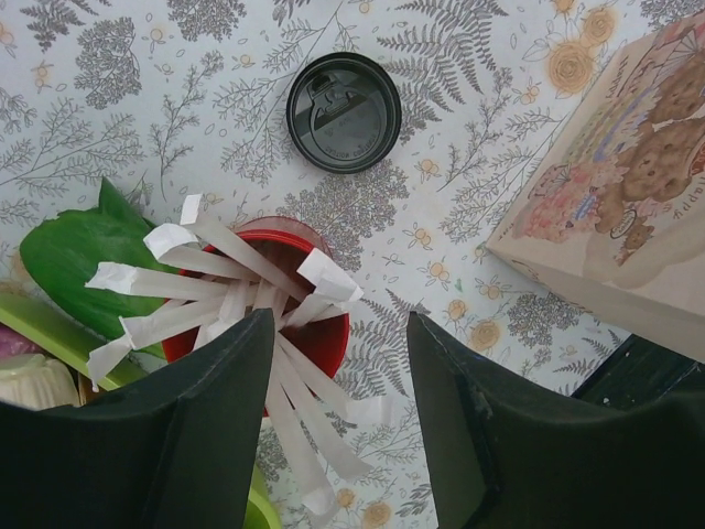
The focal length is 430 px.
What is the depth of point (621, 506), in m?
0.041
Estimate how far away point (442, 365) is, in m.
0.096
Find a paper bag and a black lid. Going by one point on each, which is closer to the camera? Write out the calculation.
Paper bag: pixel (603, 226), depth ≈ 26.9 cm
Black lid: pixel (344, 105), depth ≈ 35.0 cm
Compare the depths: 26.9 < 35.0
Closer to the camera: paper bag
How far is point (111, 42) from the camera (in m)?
0.343
